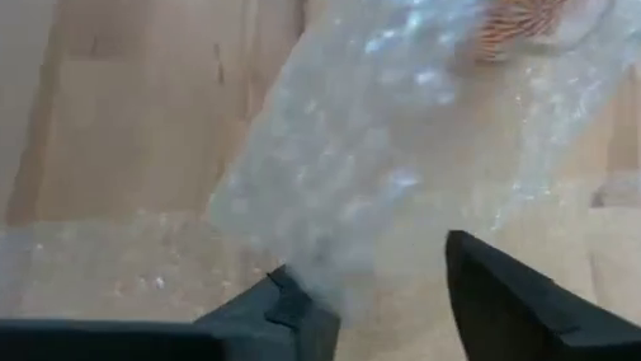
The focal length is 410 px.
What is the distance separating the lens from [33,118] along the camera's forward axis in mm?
209

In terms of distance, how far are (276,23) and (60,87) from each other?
11.1cm

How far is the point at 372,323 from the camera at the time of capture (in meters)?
0.19

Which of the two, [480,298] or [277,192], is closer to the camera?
[480,298]

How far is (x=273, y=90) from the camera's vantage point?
0.696 ft

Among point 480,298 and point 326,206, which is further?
point 326,206

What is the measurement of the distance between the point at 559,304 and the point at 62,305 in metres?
0.20

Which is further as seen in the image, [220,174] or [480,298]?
[220,174]

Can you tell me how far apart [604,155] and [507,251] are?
0.249ft

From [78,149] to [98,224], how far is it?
1.51 inches

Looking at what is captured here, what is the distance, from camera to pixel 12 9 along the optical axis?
0.22 meters

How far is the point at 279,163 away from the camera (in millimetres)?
200

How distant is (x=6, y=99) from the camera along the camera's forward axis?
0.693ft

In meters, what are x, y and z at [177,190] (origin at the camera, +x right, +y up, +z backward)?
(-0.068, -0.004, -0.202)

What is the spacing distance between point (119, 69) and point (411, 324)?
0.624ft

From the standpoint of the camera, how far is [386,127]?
20.3 centimetres

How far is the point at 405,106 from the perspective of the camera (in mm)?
206

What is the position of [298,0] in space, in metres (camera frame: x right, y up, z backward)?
(-0.011, 0.097, -0.223)

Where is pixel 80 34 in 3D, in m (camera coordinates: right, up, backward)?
(-0.122, 0.074, -0.219)

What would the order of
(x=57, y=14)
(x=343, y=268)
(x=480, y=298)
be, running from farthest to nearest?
(x=57, y=14), (x=343, y=268), (x=480, y=298)

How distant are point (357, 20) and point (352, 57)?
22mm

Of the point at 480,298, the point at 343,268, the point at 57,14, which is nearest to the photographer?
the point at 480,298

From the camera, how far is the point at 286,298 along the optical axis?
6.8 centimetres
